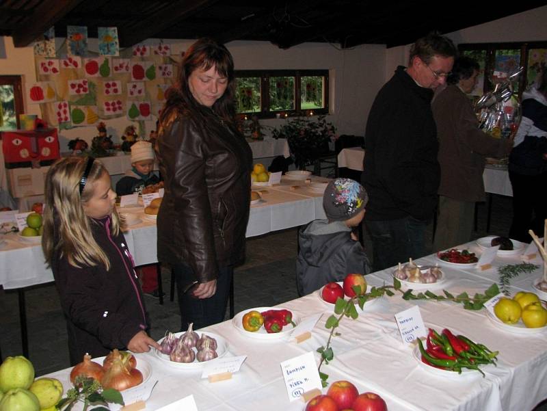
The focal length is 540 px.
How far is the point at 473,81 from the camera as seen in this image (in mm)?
3029

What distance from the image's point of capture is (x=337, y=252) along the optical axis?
2084 mm

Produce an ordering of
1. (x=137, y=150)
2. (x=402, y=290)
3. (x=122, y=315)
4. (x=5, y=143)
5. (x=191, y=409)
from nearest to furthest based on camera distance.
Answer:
(x=191, y=409) < (x=122, y=315) < (x=402, y=290) < (x=137, y=150) < (x=5, y=143)

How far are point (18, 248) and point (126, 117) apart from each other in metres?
4.75

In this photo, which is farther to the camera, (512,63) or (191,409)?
(512,63)

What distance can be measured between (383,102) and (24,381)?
1.78 m

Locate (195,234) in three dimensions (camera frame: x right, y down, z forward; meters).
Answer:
(-0.26, 0.10, 1.79)

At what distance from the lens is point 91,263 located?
1.64 metres

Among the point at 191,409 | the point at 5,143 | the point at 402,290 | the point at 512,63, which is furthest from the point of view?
the point at 512,63

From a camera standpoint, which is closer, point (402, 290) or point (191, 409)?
point (191, 409)

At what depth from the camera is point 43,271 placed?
8.80 ft

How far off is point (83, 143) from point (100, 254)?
4768mm

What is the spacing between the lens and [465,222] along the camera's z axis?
2.96 metres

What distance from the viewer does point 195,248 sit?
5.89 feet

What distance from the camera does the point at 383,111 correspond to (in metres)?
2.34

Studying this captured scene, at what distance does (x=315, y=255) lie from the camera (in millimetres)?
2127

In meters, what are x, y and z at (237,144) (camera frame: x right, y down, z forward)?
(-0.13, -0.21, 1.90)

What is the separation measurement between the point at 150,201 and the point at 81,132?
12.7ft

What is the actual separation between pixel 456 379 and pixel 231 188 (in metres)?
0.94

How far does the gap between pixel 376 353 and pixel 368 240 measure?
375cm

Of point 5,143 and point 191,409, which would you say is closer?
point 191,409

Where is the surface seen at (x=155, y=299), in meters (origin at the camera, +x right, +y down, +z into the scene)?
(-0.83, 0.66, 3.78)

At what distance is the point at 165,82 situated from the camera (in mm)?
7398
